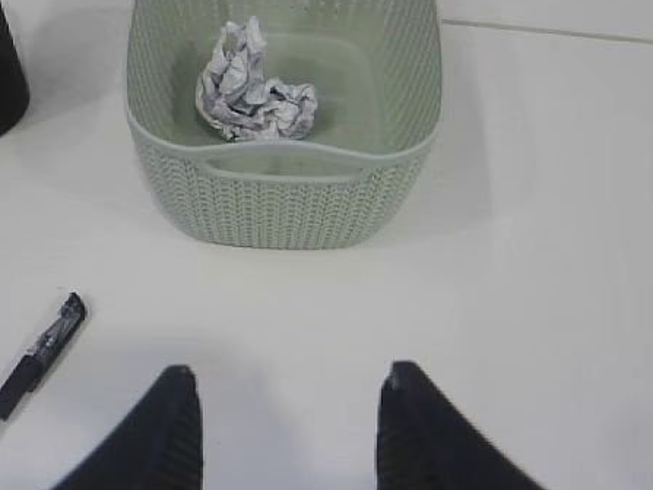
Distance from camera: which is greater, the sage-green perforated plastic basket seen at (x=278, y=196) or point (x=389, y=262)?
point (x=389, y=262)
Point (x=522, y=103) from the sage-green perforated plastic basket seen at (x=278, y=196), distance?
0.217 metres
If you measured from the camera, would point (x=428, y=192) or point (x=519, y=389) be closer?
point (x=519, y=389)
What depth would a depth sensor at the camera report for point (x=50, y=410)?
0.329 metres
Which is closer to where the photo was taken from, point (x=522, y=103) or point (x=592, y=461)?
point (x=592, y=461)
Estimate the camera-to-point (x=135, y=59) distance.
0.350 metres
